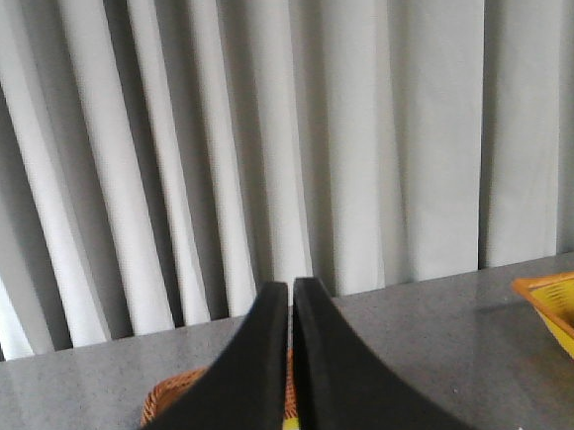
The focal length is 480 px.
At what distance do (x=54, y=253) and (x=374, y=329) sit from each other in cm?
47.4

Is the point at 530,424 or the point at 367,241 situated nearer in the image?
the point at 530,424

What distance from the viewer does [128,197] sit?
69.7 cm

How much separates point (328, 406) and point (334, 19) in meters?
0.659

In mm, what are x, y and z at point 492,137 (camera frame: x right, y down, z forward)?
(331, -124, 772)

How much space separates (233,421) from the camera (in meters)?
0.065

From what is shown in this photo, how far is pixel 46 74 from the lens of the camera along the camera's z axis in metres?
0.645

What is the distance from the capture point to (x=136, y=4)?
0.615 metres

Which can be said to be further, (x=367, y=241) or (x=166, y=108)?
(x=367, y=241)

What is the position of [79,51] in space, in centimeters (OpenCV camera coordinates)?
(-26.8, -21.1, 62.9)

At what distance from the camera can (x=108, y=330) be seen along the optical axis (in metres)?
0.771

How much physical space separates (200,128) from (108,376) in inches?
14.51

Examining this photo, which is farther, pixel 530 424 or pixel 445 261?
pixel 445 261

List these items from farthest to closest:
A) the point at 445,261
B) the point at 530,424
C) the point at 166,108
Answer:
the point at 445,261
the point at 166,108
the point at 530,424

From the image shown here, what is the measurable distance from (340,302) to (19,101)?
54.9cm

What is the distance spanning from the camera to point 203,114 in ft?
2.260

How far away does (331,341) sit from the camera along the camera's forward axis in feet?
0.276

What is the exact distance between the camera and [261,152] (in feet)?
2.379

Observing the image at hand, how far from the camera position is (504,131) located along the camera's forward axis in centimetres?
76.8

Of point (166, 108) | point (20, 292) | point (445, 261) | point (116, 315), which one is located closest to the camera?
point (166, 108)

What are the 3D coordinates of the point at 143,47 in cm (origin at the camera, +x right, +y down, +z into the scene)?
(-18.7, -21.9, 63.3)

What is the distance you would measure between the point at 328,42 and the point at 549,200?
0.458 metres

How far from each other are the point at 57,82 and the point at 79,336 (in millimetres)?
377
